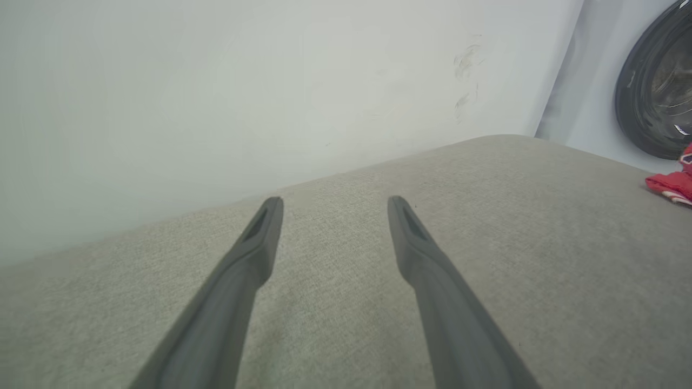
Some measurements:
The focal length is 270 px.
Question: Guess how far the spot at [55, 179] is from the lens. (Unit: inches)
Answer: 11 inches.

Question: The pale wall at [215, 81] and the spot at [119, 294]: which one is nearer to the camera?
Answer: The spot at [119, 294].

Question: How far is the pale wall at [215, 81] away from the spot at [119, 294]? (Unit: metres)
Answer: 0.28 metres.

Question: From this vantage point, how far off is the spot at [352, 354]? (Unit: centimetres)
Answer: 13 centimetres.

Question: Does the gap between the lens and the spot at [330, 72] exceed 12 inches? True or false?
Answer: True.

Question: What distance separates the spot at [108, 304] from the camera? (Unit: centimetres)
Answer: 15 centimetres.

